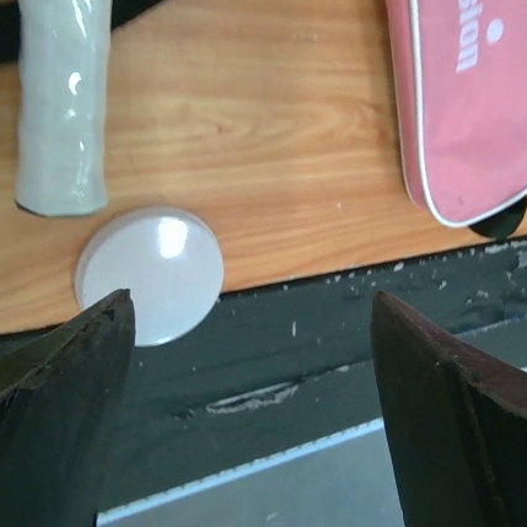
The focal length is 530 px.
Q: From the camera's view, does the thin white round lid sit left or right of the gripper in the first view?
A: Left
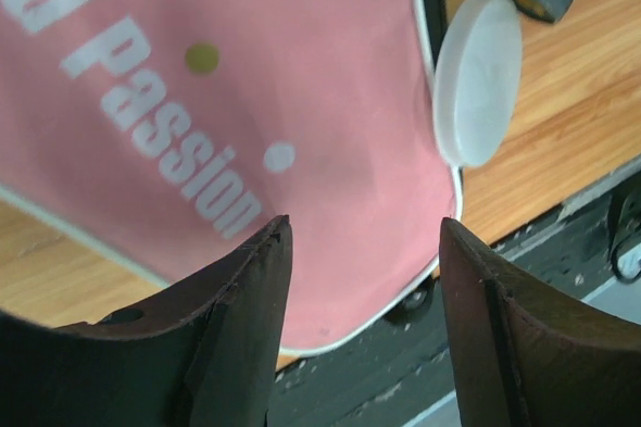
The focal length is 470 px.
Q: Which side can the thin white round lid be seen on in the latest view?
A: Right
